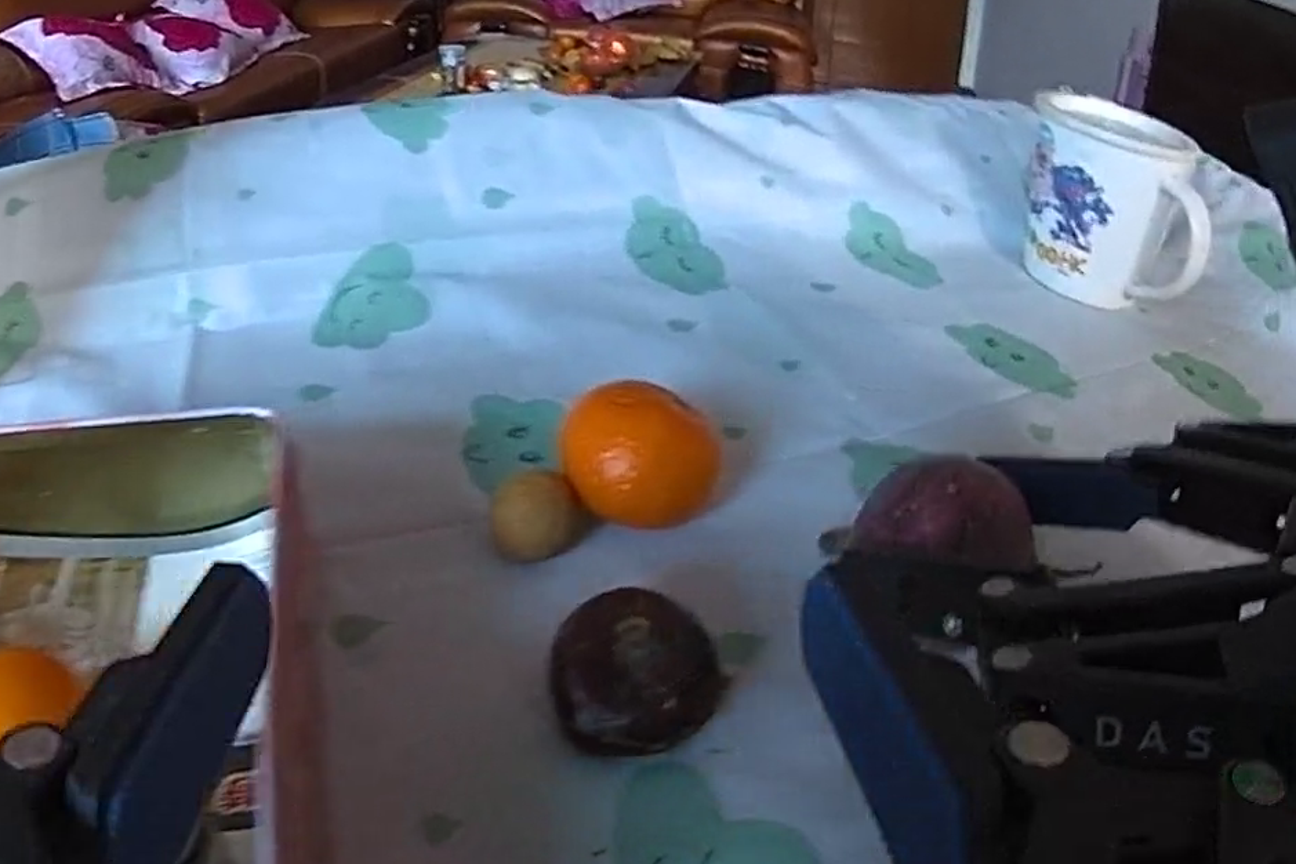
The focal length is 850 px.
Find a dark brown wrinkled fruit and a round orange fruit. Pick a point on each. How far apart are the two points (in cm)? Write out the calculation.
Dark brown wrinkled fruit: at (636, 676), depth ≈ 17.2 cm
Round orange fruit: at (636, 453), depth ≈ 22.6 cm
Offset in the image plane ≈ 4.3 cm
Depth offset = 22.6 − 17.2 = 5.4 cm
Distance = √(offset in the image plane² + depth offset²) = √(4.3² + 5.4²) = 6.9 cm
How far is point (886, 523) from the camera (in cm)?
18.3
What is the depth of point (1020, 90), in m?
3.27
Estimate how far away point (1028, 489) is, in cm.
19.3
